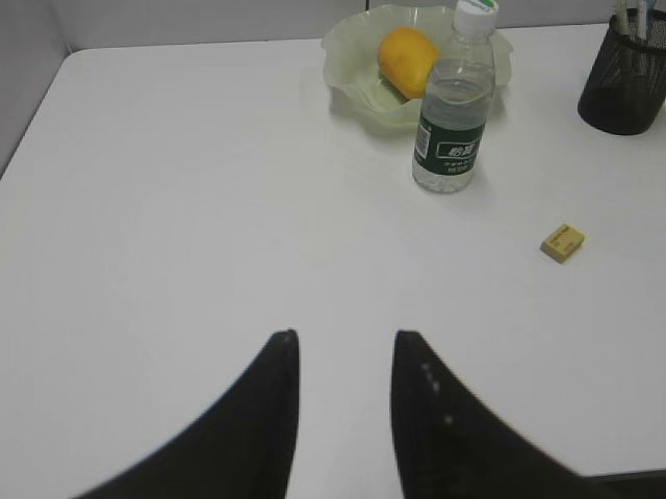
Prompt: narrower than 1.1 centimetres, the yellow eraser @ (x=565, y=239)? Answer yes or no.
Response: no

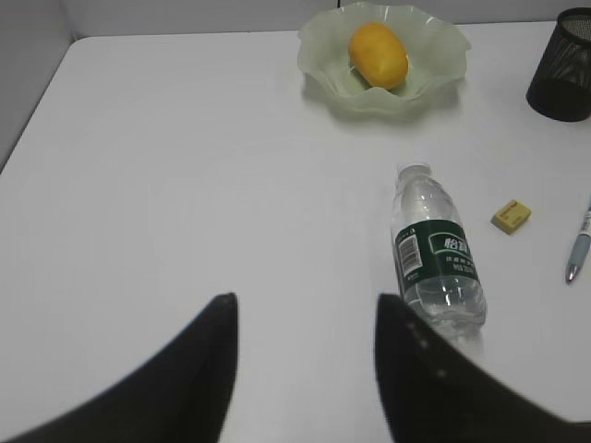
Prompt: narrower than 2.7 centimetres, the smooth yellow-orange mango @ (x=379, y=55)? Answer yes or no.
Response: no

